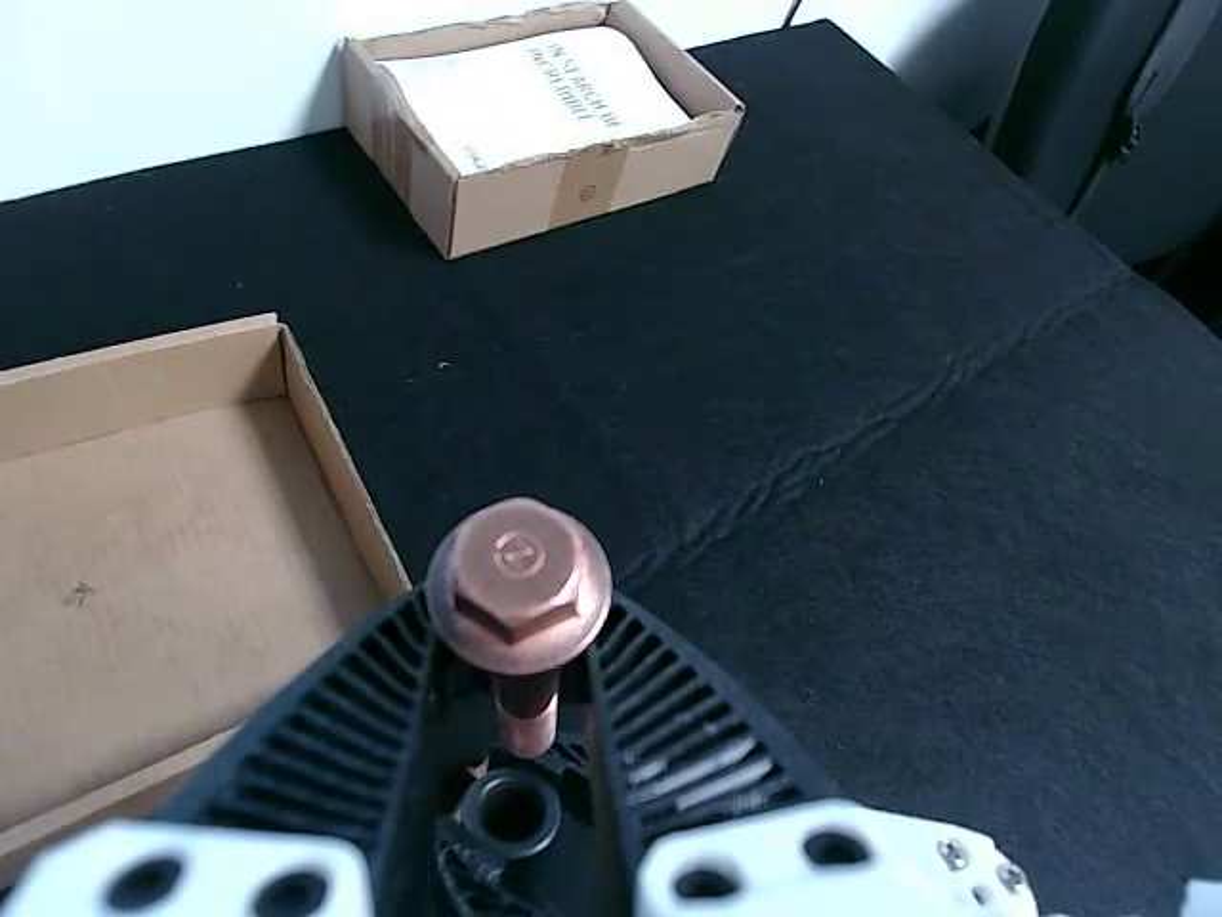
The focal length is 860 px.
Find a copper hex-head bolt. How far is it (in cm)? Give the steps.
Pixel: (520, 577)
Endpoints: (427, 585), (581, 651)
Size in the image = √((581 − 427)² + (651 − 585)²) = 168 px
Real size ≈ 2.1 cm
Distance from the camera = focal length × real size ÷ size in the image = 860 × 2.1 ÷ 168 = 10.8 cm
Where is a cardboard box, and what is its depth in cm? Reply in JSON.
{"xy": [468, 214], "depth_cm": 39.8}
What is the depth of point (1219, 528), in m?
0.433
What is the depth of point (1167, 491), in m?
0.441
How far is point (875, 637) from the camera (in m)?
0.355
